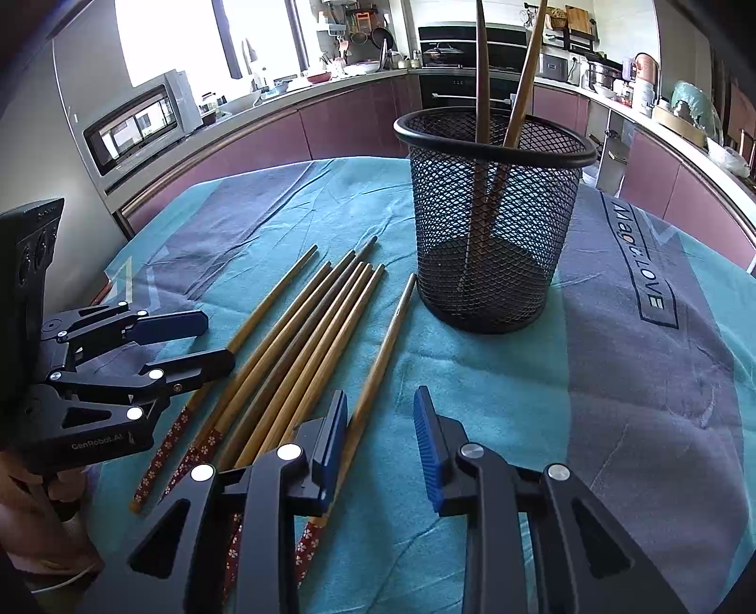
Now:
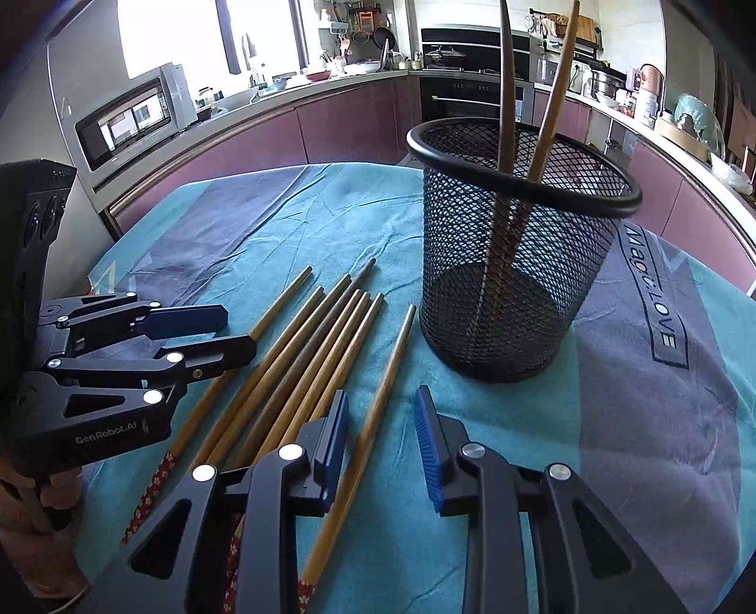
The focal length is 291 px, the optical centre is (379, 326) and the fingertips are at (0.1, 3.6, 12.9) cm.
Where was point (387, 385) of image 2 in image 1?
[389, 343]
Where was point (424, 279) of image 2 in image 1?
[417, 249]
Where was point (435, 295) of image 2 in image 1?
[427, 261]
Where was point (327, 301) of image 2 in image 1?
[333, 273]
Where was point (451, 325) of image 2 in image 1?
[441, 284]
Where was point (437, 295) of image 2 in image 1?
[429, 260]
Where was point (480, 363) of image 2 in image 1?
[469, 314]
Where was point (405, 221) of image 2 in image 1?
[403, 205]
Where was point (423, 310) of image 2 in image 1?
[419, 275]
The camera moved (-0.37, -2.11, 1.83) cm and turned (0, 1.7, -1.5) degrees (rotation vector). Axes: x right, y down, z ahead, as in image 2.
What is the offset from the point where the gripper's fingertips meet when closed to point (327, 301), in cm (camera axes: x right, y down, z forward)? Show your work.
Match in image 1: (333, 273)
Lens distortion: small
With the camera's turn undone = (333, 273) rotated by (0, -1.7, 1.5) degrees = (326, 271)
Shift in y = 271 − 301 = -30 px
Pixels from centre = 271 − 326 = -55 px
Depth = (focal length × move down − pixels from centre × move ahead) / shift = (291 × (-2.11) − (-55) × 1.83) / (-30) = (-614.01 − (-100.65)) / (-30) = -513.36 / (-30) = 17.1 cm
Right of the camera = (x − centre x) × depth / focal length = (327 − 379) × 17.1 / 291 = -3.1 cm
Down from the camera = (y − centre y) × depth / focal length = (301 − 326) × 17.1 / 291 = -1.5 cm
From the fingertips = (right, down, depth) − fingertips = (-3.1, -1.5, 17.1) − (0.1, 3.6, 12.9) = (-3.2, -5.1, 4.2) cm
Between the fingers? no
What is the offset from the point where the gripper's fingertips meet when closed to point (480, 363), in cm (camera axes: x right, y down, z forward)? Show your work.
Match in image 1: (469, 314)
Lens distortion: small
With the camera's turn undone = (469, 314) rotated by (0, -1.7, 1.5) degrees = (460, 316)
Shift in y = 316 − 363 = -47 px
Pixels from centre = 316 − 326 = -10 px
Depth = (focal length × move down − pixels from centre × move ahead) / shift = (291 × (-2.11) − (-10) × 1.83) / (-47) = (-614.01 − (-18.3)) / (-47) = -595.71 / (-47) = 12.7 cm
Right of the camera ≈ 4.6 cm
Down from the camera ≈ 1.7 cm
From the fingertips = (right, down, depth) − fingertips = (4.6, 1.7, 12.7) − (0.1, 3.6, 12.9) = (4.5, -1.9, -0.2) cm
Between the fingers? no
